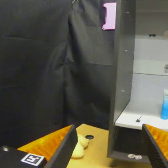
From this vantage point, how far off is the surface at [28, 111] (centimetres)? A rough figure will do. 91 centimetres.
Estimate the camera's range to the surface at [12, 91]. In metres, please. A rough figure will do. 0.82 metres.
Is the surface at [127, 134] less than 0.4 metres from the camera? No.
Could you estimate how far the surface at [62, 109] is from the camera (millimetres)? 1146 millimetres.
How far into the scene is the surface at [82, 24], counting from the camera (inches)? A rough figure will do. 40 inches.
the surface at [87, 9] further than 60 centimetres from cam Yes.
